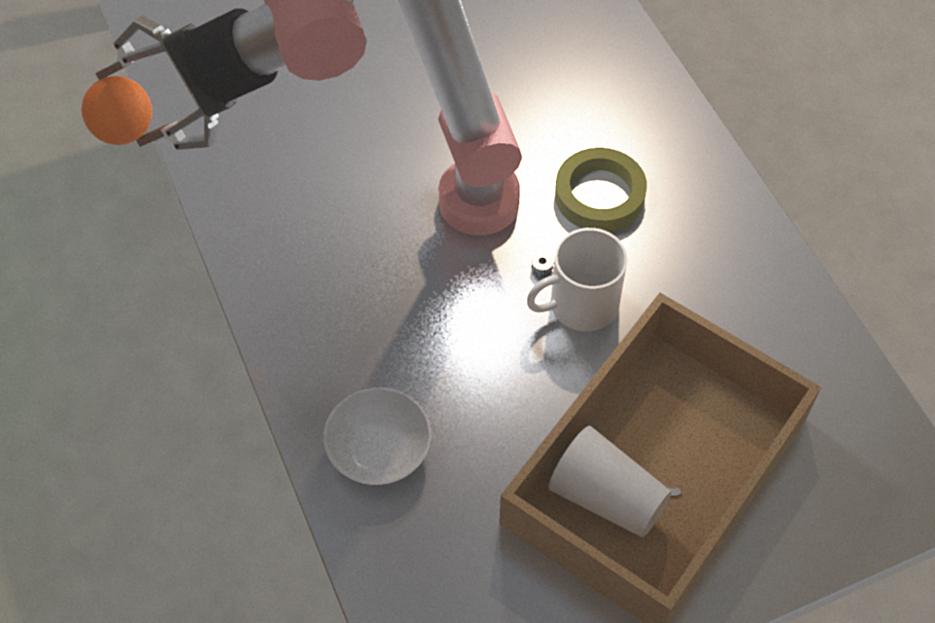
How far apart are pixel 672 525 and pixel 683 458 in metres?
0.078

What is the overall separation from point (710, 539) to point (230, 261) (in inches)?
25.53

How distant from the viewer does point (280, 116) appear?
1.679 m

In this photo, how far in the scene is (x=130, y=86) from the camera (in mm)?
1265

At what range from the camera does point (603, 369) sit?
139.9cm

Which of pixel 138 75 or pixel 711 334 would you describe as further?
pixel 138 75

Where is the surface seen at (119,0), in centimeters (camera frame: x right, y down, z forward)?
(-47.1, -42.1, 178.6)

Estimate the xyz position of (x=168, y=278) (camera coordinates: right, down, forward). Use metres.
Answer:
(-0.536, -0.058, 2.363)

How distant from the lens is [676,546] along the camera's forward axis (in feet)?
4.496

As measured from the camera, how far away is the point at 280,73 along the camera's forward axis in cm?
171.7

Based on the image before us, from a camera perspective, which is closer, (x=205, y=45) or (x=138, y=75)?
(x=205, y=45)

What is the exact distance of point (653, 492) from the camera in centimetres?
132.9

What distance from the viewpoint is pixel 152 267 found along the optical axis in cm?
237.7

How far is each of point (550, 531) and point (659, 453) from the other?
18.4 cm

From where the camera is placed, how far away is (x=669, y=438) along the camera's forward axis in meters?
1.436

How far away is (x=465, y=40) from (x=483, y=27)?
44.7 centimetres

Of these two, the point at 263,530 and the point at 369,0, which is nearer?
the point at 369,0
